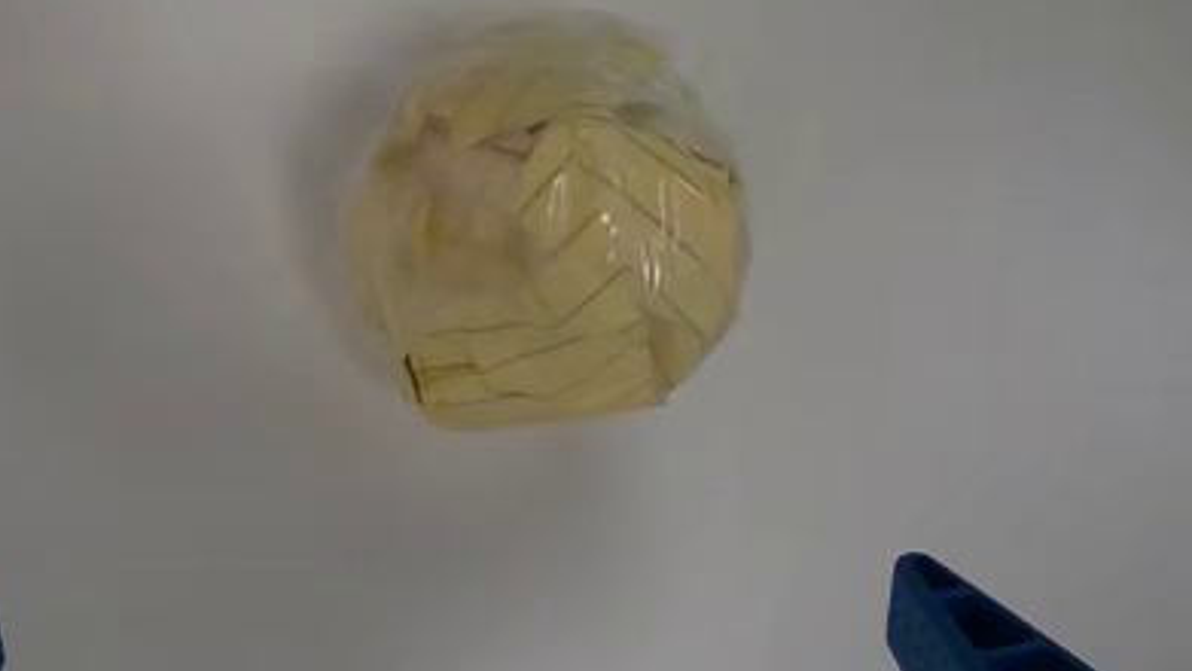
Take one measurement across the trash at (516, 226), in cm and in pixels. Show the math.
Physical size: about 6.3 cm
Endpoints: (340, 256), (743, 189)
Size in the image = sqrt((743 - 340)^2 + (256 - 189)^2) = 409 px
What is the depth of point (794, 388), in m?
0.228
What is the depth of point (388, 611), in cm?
21.0
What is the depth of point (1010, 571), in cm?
23.0
